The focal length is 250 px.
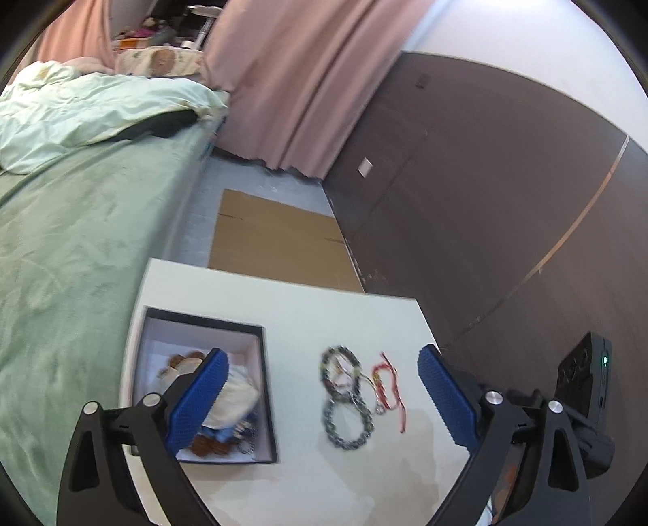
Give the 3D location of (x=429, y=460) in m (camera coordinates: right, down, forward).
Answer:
(0.138, 0.238, 0.239)

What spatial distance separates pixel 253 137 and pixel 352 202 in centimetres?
74.8

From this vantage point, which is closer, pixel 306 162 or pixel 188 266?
pixel 188 266

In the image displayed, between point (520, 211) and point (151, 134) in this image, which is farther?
point (520, 211)

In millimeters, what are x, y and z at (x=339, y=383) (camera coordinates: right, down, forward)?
(18, 123, 271)

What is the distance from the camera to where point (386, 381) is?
11.98 inches

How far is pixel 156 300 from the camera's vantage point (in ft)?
0.74

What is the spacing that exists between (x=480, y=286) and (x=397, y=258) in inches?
15.86

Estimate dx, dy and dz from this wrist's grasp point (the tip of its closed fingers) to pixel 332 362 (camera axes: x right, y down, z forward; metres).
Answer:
(0.010, 0.067, 0.155)

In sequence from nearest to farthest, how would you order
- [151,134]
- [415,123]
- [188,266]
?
[188,266] → [151,134] → [415,123]

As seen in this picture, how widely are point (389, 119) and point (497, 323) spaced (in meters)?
1.17

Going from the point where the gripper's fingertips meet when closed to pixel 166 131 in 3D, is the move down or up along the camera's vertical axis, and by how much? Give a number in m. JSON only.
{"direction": "up", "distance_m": 0.408}

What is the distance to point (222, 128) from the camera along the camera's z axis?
122.5 centimetres

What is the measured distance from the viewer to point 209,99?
1.793 ft

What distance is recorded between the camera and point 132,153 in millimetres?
365

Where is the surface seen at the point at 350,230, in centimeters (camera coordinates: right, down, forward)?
(14.3, -25.8, 135.5)

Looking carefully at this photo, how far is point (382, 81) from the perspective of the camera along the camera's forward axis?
4.035ft

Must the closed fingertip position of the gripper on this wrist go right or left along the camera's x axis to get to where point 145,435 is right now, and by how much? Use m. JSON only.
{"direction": "left", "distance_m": 0.050}

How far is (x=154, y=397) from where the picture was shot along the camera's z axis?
62 mm

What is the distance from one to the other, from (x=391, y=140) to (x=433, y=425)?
1273 millimetres

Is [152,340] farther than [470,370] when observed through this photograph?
No

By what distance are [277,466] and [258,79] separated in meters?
1.62

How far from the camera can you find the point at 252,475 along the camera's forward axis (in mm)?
162

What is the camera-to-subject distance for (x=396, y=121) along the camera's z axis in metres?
1.10

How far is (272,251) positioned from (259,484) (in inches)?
37.91

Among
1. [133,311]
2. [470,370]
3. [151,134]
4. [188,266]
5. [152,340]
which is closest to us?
[152,340]

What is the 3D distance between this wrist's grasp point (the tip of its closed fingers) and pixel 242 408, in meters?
0.09
